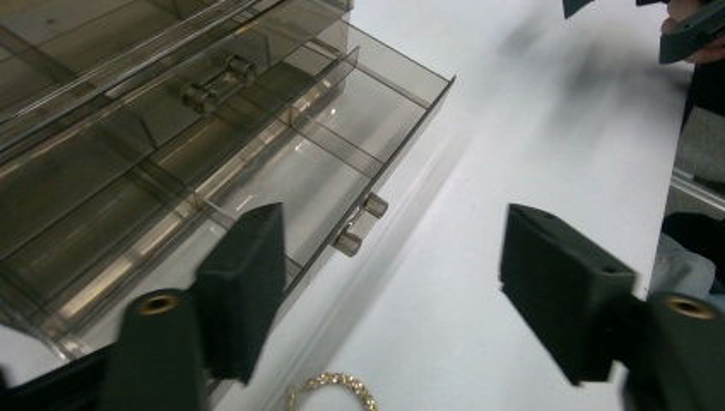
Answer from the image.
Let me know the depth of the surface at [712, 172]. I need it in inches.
The surface at [712, 172] sits about 49.9 in away.
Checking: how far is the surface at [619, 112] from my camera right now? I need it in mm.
The surface at [619, 112] sits about 327 mm away.
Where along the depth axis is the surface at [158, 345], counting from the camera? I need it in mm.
It's roughly 56 mm from the lens.
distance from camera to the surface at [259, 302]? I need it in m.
I'd estimate 0.078 m.
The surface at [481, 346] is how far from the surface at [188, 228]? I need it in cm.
Somewhere around 17.9 cm.
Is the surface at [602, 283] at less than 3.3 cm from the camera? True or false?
False
